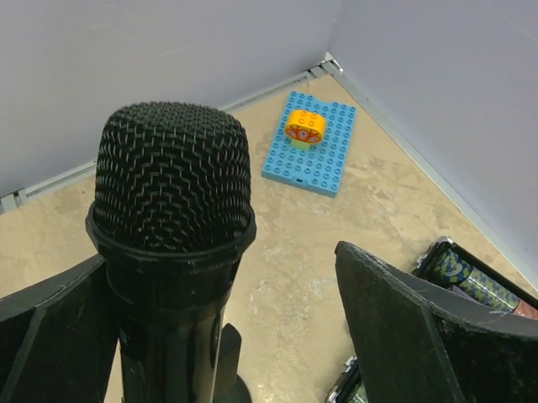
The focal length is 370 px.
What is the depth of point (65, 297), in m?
0.093
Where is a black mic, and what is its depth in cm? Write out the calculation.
Position in the image: (171, 230)
Edge pixels: (99, 252), (243, 252)
Size in the image = 243 - 99 = 144 px
Actual size ≈ 3.9 cm
Distance from the camera = focal length × actual size / size in the image = 370 × 3.9 / 144 = 10.0 cm
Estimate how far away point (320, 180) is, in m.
0.598
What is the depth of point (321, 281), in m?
0.537
